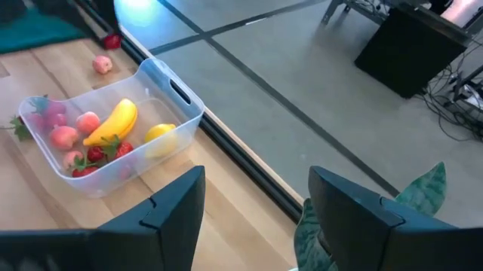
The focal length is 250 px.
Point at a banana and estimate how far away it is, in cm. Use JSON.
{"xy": [118, 125], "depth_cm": 35.7}
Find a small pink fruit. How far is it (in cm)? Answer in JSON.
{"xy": [87, 121], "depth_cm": 35.1}
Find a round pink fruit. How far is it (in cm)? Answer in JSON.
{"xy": [69, 158], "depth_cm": 32.0}
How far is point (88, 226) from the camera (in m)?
0.30
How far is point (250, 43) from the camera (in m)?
2.05
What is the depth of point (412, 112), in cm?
200.7
